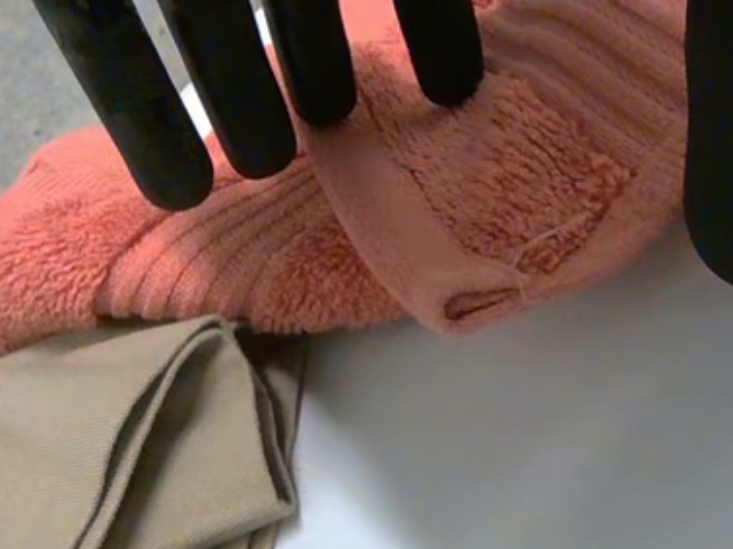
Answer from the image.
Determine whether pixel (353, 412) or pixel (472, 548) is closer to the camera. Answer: pixel (472, 548)
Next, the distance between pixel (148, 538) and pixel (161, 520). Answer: 0.3 cm
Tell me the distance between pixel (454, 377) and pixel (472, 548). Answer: 3.2 cm
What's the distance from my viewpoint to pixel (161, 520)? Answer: 13.3 cm
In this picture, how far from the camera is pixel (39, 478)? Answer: 13.7 cm
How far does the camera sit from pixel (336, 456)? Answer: 14.0 cm
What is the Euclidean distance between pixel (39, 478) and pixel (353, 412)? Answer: 5.6 cm
